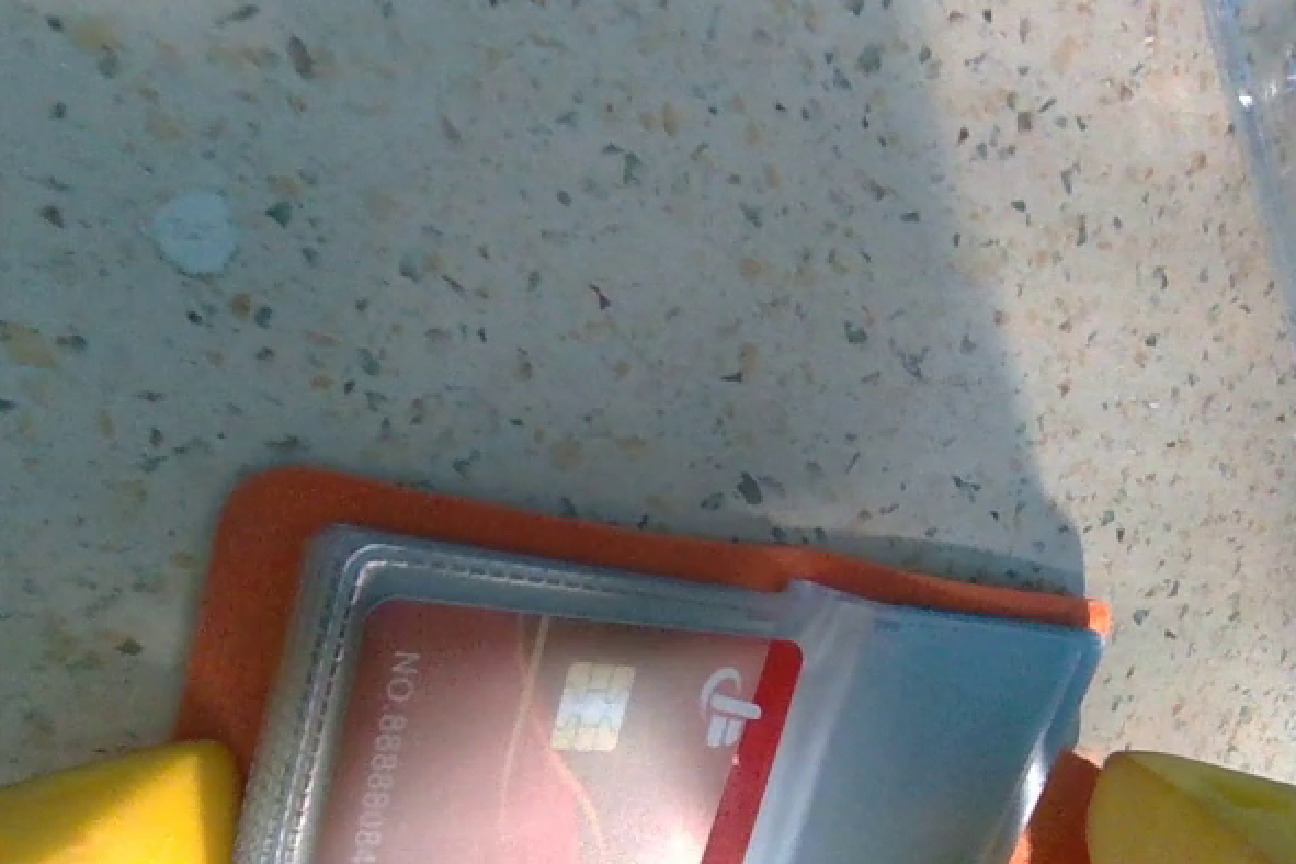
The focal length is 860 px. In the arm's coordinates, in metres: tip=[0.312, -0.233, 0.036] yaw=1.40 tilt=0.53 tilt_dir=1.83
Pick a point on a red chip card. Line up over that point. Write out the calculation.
Red chip card: at (566, 812)
Spot straight below the gripper: (611, 731)
Offset right in the picture: about -0.007 m
Offset up in the picture: about -0.009 m
Picture right, in the arm's axes = (cos(yaw), sin(yaw)) = (cos(1.40), sin(1.40)) = (0.170, 0.985)
Picture up, in the arm's axes = (-sin(yaw), cos(yaw)) = (-0.985, 0.170)
Move = offset right * picture right + offset up * picture up = -0.007 * (0.170, 0.985) + (-0.009) * (-0.985, 0.170) = (0.008, -0.008) m
New position = tip + move = (0.312, -0.233) + (0.008, -0.008) = (0.320, -0.241) m
Length of the move = sqrt(0.008^2 + (-0.008)^2) = 0.011 m
Lined up before the move (within 0.02 m)? 0.011 < 0.02, so yes
